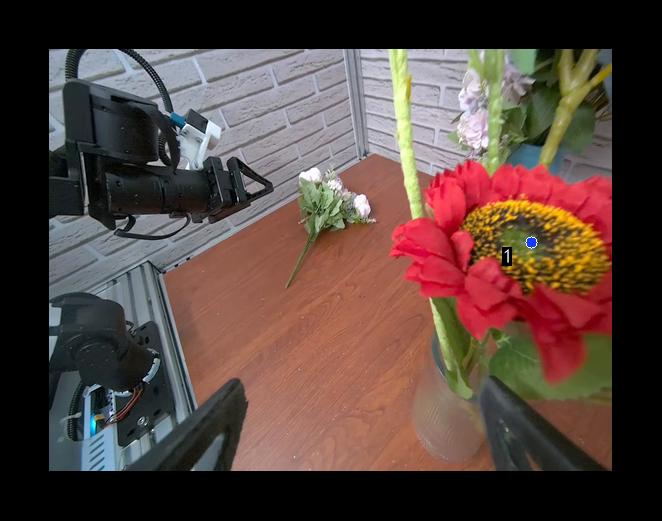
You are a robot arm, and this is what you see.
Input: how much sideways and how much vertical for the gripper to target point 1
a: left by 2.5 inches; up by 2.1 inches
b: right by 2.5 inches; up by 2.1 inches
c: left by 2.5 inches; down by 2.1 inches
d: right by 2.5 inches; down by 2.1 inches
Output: b
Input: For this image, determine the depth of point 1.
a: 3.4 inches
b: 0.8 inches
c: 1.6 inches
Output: a
